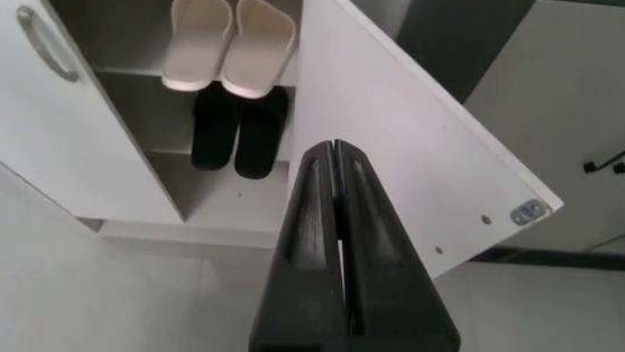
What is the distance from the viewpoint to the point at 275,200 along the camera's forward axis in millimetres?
1002

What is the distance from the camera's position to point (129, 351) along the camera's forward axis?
99.5 centimetres

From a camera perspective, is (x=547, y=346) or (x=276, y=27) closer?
(x=276, y=27)

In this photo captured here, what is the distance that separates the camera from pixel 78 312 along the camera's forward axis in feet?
3.351

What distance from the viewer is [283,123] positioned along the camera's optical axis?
0.777 metres

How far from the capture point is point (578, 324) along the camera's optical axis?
110.7 cm

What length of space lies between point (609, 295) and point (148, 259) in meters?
1.396

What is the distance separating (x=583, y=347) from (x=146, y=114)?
1333 mm

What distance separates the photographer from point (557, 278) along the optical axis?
1150 mm

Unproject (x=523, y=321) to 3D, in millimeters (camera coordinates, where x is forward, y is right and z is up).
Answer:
(1097, 616, -426)

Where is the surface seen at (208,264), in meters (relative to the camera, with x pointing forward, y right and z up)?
(1.097, -0.308, -0.259)

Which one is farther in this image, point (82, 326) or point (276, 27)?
point (82, 326)

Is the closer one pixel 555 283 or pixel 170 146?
pixel 170 146

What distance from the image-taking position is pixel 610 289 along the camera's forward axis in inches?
45.37

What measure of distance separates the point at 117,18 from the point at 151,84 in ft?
0.721

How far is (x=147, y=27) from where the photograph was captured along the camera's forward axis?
23.28 inches

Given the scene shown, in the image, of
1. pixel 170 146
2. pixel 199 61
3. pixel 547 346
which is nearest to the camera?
pixel 199 61

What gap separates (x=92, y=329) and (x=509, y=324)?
1179 millimetres

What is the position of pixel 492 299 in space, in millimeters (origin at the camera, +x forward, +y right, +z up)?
(1111, 531, -366)

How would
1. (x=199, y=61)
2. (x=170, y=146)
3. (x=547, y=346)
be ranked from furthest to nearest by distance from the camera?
(x=547, y=346)
(x=170, y=146)
(x=199, y=61)

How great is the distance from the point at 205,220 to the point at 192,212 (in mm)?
39

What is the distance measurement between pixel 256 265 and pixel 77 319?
509mm

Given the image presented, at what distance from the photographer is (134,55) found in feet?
1.828
